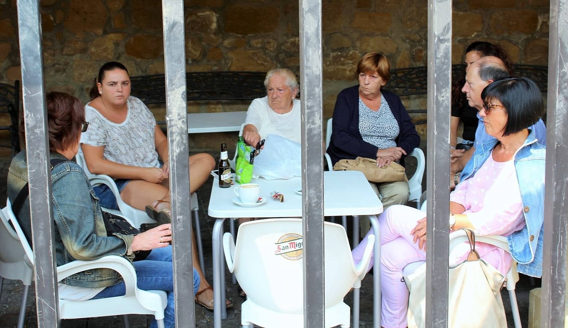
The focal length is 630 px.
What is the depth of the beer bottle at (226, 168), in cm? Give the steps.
Opposite edges: (222, 143), (226, 187)
Actual size ≈ 20.7 cm
Size in pixels = √((226 − 222)² + (187 − 143)²) = 44 px
Depth = focal length × actual size / size in pixels = 630 × 20.7 / 44 = 296.4 cm
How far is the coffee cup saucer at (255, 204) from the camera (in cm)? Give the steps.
Opposite edges: (233, 201), (266, 201)
Actual size ≈ 13.7 cm
Size in pixels = 266 − 233 = 33 px
Depth = focal length × actual size / size in pixels = 630 × 13.7 / 33 = 261.5 cm
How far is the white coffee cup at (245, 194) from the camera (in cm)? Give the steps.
Opposite edges: (234, 189), (259, 189)
Actual size ≈ 10.2 cm
Size in pixels = 259 − 234 = 25 px
Depth = focal length × actual size / size in pixels = 630 × 10.2 / 25 = 257.0 cm
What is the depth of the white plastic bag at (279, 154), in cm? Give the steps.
Opposite edges: (253, 160), (301, 160)
Actual size ≈ 23.4 cm
Size in pixels = 301 − 253 = 48 px
Depth = focal length × actual size / size in pixels = 630 × 23.4 / 48 = 307.1 cm
